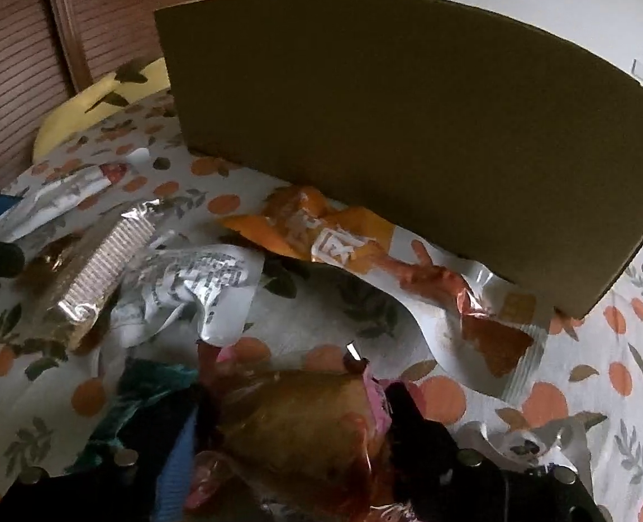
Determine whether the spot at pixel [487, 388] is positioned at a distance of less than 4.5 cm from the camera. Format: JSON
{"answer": false}

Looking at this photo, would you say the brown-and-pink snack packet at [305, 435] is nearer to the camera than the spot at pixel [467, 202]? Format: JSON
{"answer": true}

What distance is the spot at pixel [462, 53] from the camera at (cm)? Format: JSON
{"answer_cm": 10.9}

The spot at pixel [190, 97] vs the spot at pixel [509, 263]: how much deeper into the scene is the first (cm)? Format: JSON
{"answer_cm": 5.7}

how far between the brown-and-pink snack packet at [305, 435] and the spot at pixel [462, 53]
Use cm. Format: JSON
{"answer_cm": 14.4}

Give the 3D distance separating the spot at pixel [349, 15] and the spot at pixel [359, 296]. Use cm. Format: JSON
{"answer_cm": 13.0}

